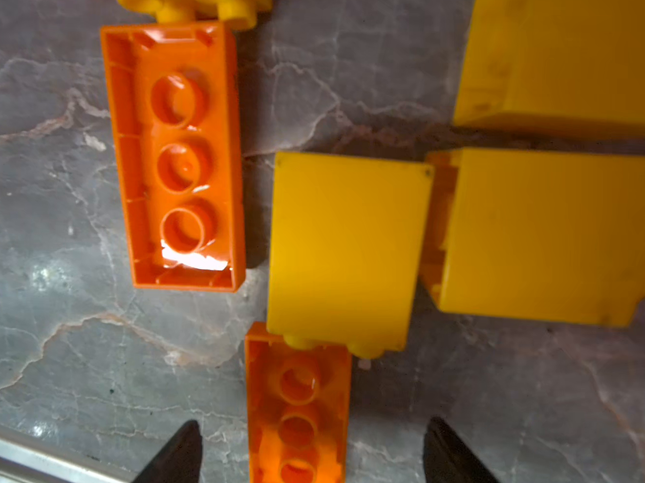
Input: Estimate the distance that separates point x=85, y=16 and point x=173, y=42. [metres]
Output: 0.033 meters
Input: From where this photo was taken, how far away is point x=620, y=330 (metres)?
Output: 0.102 meters
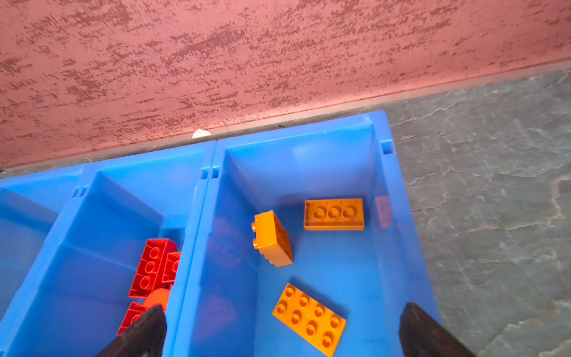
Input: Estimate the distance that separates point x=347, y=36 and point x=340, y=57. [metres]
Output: 0.026 meters
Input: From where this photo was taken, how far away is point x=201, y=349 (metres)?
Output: 0.152 meters
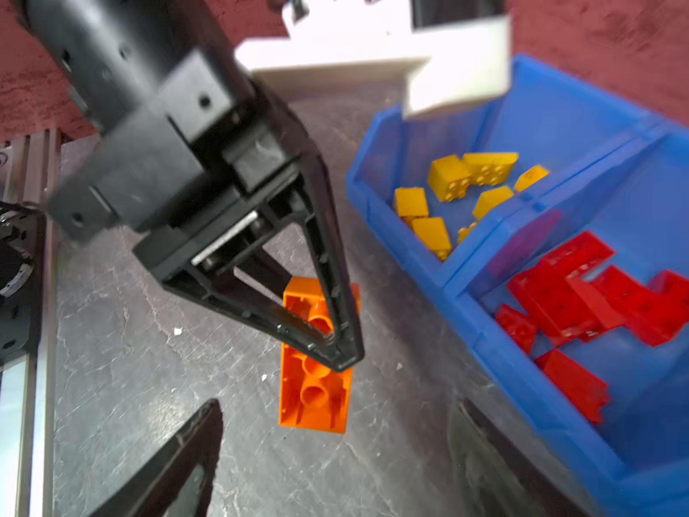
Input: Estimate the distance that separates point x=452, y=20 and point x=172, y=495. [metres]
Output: 0.141 meters
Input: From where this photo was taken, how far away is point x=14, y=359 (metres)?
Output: 0.272 meters
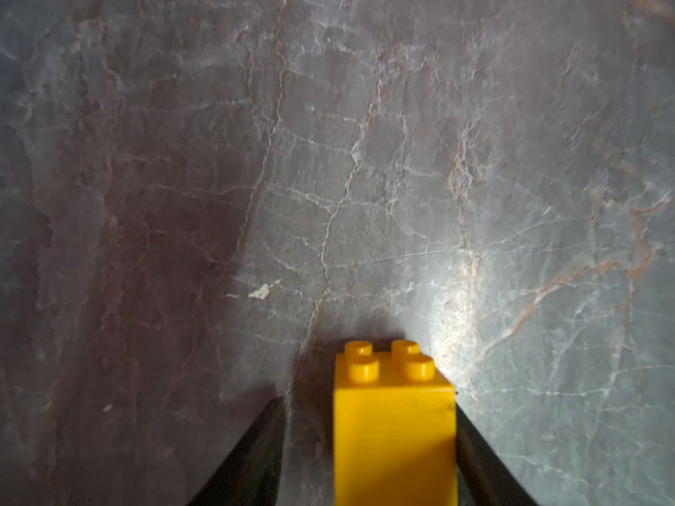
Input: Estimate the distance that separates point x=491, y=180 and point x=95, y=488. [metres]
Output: 0.173 meters
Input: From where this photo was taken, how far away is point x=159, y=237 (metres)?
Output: 0.107 meters
